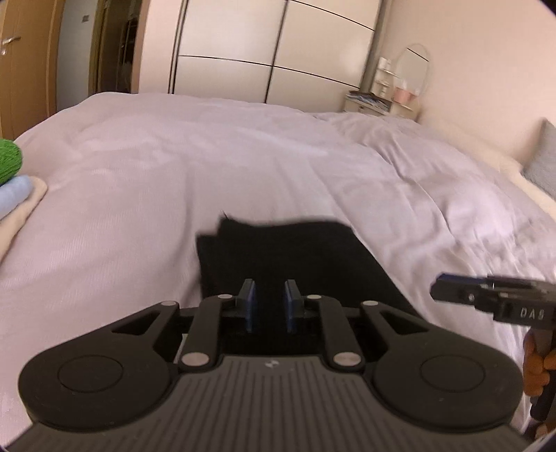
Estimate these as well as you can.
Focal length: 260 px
Q1. I want to know how far the surface at (261, 41) is from the surface at (150, 236).
A1. 2.13m

Q2. Tell me the distance between the surface at (393, 91) and the surface at (389, 110).
A2. 0.21m

Q3. Depth estimate for the surface at (199, 15), please.
A3. 1.51m

Q4. Which is at a greater distance from the camera, the surface at (150, 236) or the surface at (120, 288)?
A4. the surface at (150, 236)

Q5. When you look at this picture and think about how far things are from the camera, which would you say is nearer, the surface at (197, 333) or the surface at (393, 91)?
A5. the surface at (197, 333)

